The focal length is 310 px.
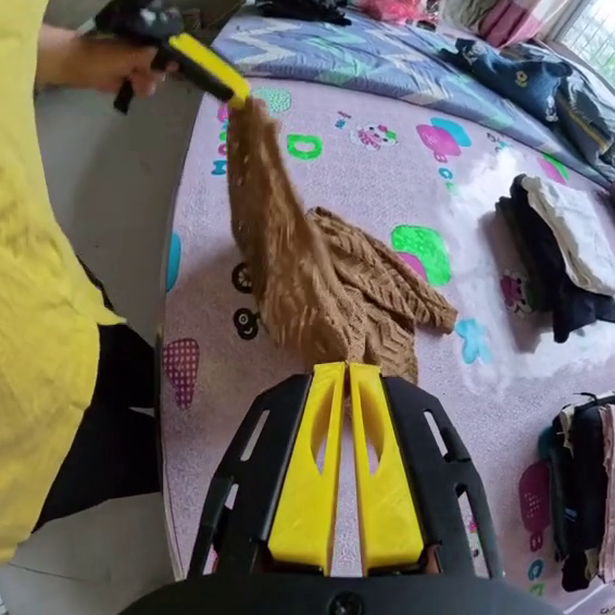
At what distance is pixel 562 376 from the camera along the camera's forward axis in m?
0.55

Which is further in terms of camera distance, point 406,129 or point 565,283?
point 406,129

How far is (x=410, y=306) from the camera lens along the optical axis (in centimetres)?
53.8

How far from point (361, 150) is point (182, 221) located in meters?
0.46

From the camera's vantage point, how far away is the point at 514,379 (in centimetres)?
52.7

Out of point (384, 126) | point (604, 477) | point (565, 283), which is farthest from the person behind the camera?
point (384, 126)

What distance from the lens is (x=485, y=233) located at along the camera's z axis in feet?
2.23

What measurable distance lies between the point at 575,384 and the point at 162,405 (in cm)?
88.2

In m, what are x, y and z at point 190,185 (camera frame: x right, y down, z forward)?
(-0.247, -0.263, 0.614)

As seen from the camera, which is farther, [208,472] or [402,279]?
[402,279]

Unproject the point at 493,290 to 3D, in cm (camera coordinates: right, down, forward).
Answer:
(41.2, -5.3, 61.0)

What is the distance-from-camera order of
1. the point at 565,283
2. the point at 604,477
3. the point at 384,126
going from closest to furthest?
1. the point at 604,477
2. the point at 565,283
3. the point at 384,126

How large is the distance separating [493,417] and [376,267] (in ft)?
1.19

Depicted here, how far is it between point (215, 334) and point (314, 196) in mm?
351

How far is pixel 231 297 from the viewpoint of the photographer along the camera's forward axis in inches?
20.41

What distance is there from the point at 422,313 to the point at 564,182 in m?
1.02

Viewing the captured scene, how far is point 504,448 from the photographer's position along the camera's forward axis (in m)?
0.46

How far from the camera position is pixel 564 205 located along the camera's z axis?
584 mm

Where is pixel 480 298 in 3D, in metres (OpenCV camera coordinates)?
(0.369, -0.032, 0.595)

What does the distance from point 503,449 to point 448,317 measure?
11.05 inches

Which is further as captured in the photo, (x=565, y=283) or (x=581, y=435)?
(x=565, y=283)

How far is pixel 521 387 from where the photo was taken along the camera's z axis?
521 mm

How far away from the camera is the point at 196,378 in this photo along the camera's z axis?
0.46 metres
